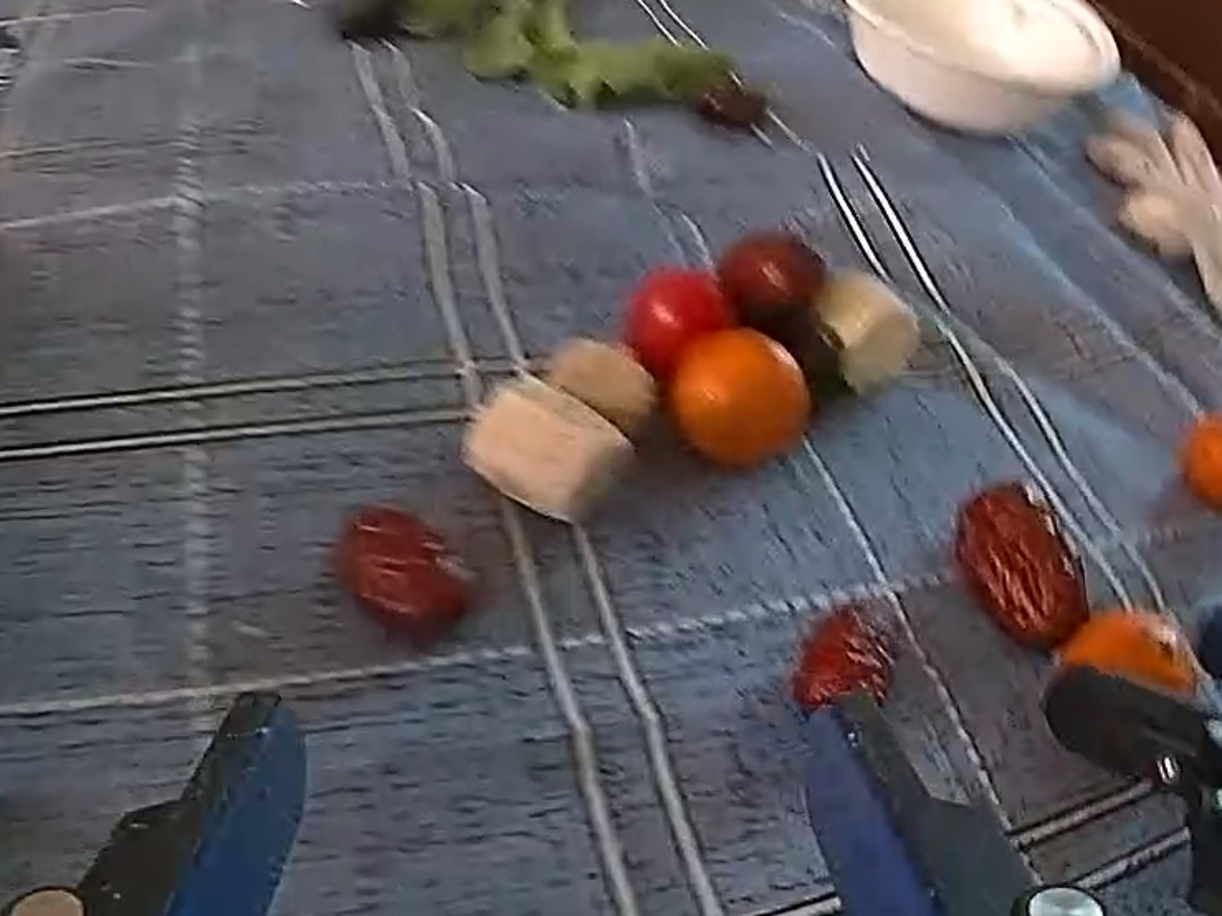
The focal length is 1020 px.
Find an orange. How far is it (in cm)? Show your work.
Location: (739, 395)
Edges: (706, 334), (769, 459)
Span in the image = sqrt((769 - 706)**2 + (459 - 334)**2) = 140 px
True span ~ 3.4 cm
Depth = focal length * true span / span in the image = 1020 * 3.4 / 140 = 24.8 cm
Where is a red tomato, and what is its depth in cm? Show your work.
Location: (675, 306)
Edges: (630, 350), (715, 280)
Span in the image = sqrt((715 - 630)**2 + (350 - 280)**2) = 110 px
True span ~ 2.9 cm
Depth = focal length * true span / span in the image = 1020 * 2.9 / 110 = 26.9 cm
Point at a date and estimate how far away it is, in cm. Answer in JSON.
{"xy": [1016, 553], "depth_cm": 22.4}
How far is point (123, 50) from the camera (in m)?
0.38
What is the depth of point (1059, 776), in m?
0.20
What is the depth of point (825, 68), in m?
0.46
